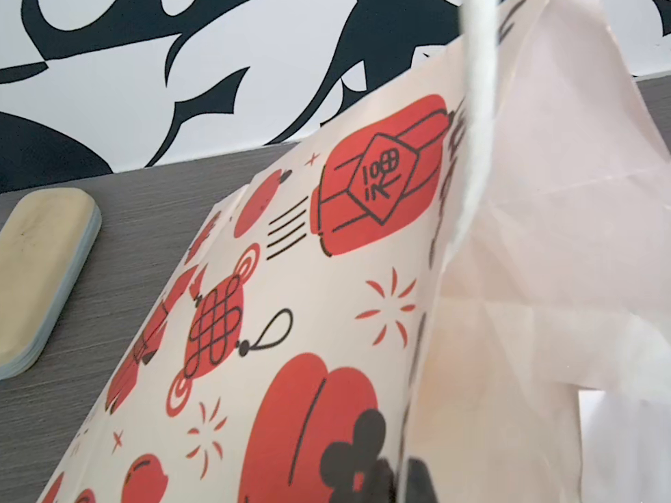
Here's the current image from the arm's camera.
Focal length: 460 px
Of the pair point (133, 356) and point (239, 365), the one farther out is point (133, 356).
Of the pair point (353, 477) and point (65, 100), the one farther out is point (65, 100).
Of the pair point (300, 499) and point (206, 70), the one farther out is point (206, 70).
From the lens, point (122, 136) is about 574 mm away.
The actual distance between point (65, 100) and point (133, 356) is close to 430 mm.
